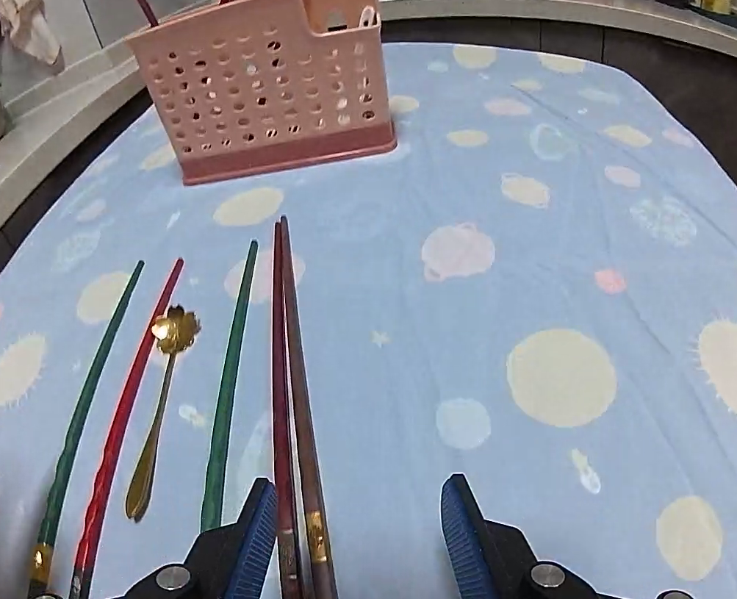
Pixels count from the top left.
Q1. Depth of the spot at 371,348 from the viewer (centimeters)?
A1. 21.1

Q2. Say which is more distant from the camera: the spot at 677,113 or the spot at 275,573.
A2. spot at 677,113

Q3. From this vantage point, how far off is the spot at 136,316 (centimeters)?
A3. 25.6

